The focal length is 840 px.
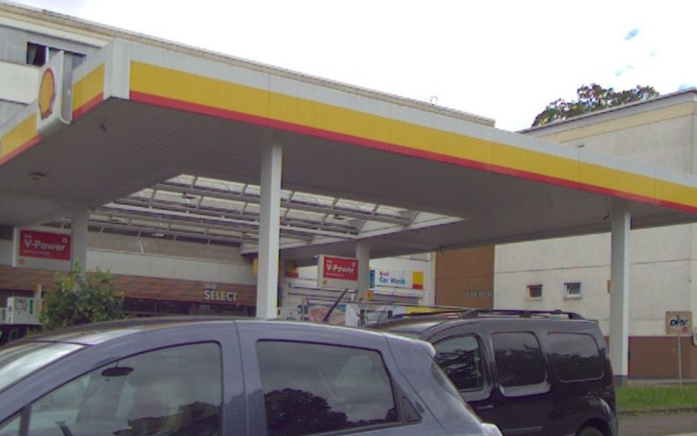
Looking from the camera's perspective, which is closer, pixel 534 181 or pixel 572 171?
pixel 572 171

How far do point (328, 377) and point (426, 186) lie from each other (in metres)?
17.9

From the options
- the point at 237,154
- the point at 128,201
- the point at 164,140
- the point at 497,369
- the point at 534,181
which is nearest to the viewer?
the point at 497,369

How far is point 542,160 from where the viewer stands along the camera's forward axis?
61.8 ft

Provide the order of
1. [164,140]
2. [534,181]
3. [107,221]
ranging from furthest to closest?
[107,221] → [534,181] → [164,140]

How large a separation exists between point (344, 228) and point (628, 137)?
1301cm

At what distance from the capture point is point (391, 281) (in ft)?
135

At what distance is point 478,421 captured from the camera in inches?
145

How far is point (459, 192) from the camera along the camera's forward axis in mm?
22055

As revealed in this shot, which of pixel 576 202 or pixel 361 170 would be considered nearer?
pixel 361 170

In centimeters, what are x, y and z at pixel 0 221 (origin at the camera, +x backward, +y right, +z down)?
(-2800, -1213, 5)

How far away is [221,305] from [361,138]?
18.6 meters

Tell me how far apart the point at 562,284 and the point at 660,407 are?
1928cm

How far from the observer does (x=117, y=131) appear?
52.8ft

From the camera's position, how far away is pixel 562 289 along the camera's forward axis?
3599 centimetres

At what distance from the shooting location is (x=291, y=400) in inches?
138

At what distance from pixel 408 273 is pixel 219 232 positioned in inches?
533

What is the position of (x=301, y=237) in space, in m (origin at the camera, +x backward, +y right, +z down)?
(-30.47, -1.76, 0.66)

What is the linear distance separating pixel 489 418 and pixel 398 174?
16.2 meters

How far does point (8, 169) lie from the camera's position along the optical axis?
19.2 meters

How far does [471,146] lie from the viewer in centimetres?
1755

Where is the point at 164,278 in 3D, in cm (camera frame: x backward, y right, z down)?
(-3129, -701, 217)

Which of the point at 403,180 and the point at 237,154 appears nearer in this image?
the point at 237,154
